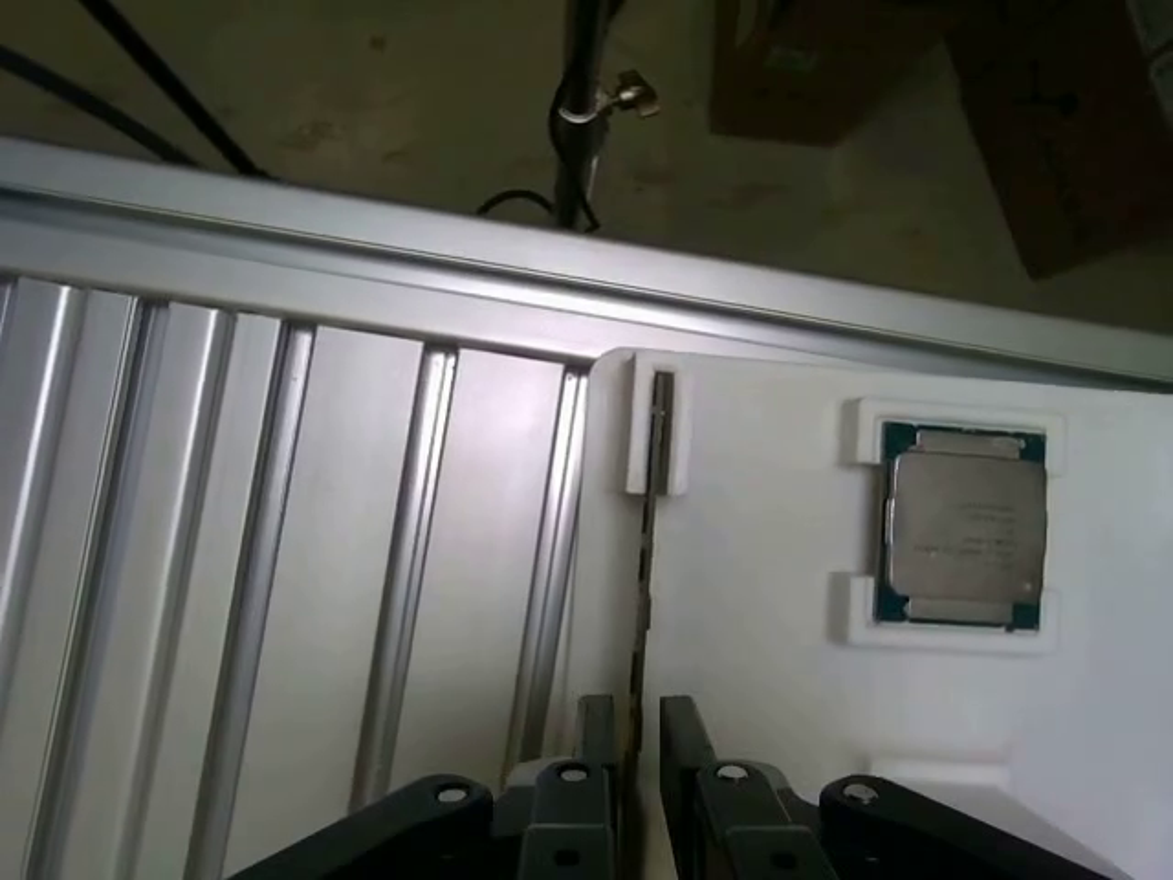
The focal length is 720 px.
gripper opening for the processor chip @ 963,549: 0.043 meters
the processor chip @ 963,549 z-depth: 0.187 meters
